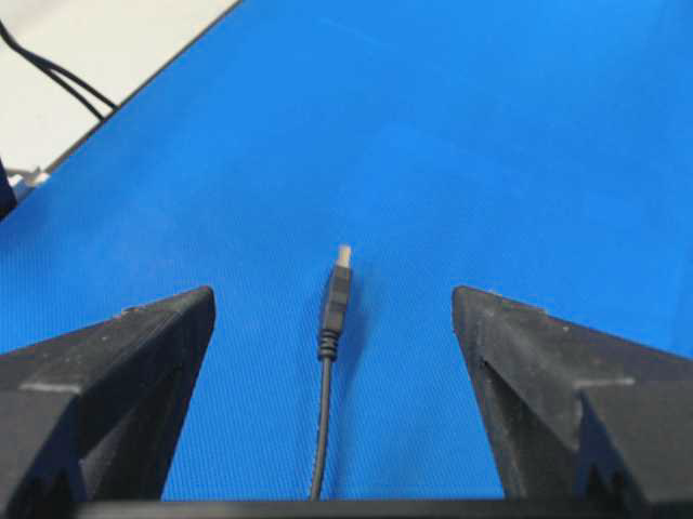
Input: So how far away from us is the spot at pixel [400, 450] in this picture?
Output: I'd say 9.2 inches.
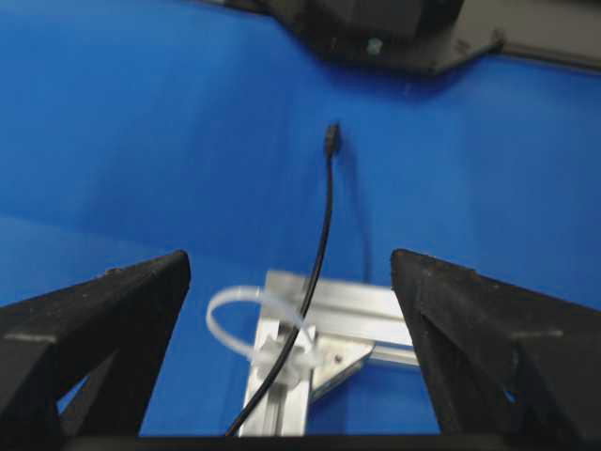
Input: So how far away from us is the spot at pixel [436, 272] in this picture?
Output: I'd say 5.0 inches.
